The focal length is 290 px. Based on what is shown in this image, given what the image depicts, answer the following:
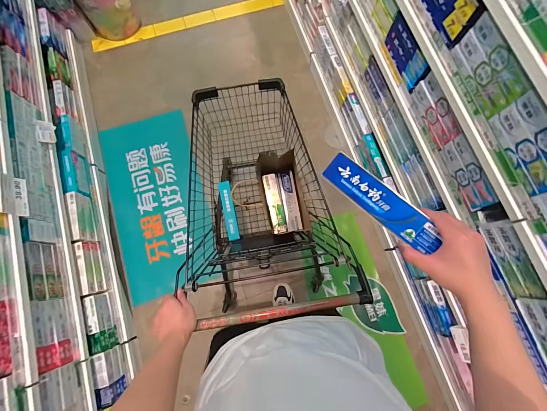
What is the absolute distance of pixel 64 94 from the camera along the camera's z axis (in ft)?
4.929

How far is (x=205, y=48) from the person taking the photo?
184.9 cm

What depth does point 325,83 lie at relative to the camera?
162.7 cm

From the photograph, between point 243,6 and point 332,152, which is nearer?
point 332,152

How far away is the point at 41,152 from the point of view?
1.232 m

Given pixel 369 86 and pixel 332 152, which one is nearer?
pixel 369 86

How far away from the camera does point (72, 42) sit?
177.0 centimetres

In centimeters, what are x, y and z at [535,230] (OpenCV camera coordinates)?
(66.5, 6.4, 72.7)

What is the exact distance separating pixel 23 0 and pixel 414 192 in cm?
218.8

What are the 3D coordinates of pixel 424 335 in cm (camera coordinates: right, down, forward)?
(74.1, 63.6, 141.4)

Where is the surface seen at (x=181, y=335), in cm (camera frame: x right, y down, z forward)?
(-18.5, 26.0, 58.1)

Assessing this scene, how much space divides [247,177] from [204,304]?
696 mm

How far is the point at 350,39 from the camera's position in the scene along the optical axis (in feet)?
4.444

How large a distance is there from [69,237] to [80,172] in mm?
353

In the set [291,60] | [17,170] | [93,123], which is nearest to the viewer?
[17,170]

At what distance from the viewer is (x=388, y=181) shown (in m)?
1.334

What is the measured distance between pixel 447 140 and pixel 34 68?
6.035 feet

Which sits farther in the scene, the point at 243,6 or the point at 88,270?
the point at 243,6

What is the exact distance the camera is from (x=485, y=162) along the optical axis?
0.797m

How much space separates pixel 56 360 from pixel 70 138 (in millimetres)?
985

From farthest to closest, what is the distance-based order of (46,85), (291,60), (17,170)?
(291,60) → (46,85) → (17,170)

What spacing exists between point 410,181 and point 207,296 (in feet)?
3.581

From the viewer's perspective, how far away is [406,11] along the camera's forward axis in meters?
0.943
